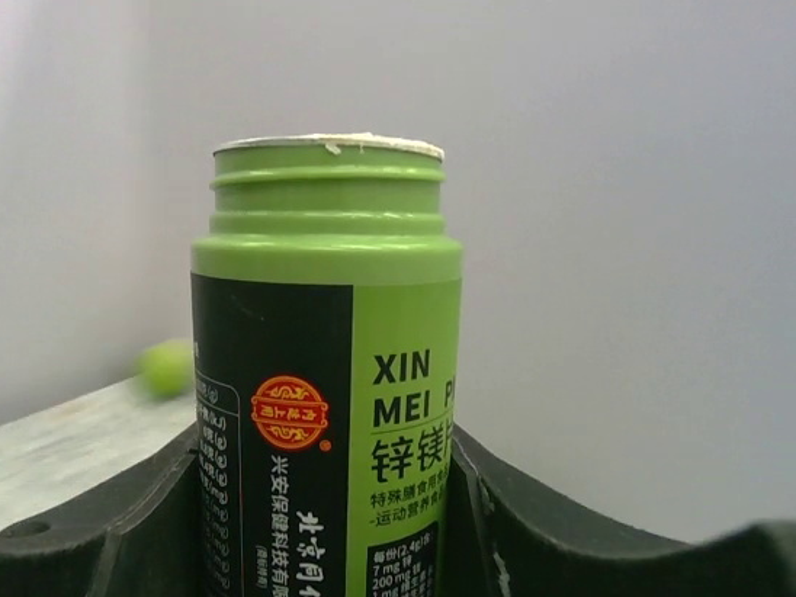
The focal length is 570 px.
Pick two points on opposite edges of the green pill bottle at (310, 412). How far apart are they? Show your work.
Real size ≈ 4.4 cm
Endpoints: (198, 412), (452, 412)
Apparent size = 452 - 198 = 254 px
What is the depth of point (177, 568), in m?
0.098
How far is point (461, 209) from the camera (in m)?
0.626
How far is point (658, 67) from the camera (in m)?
0.490
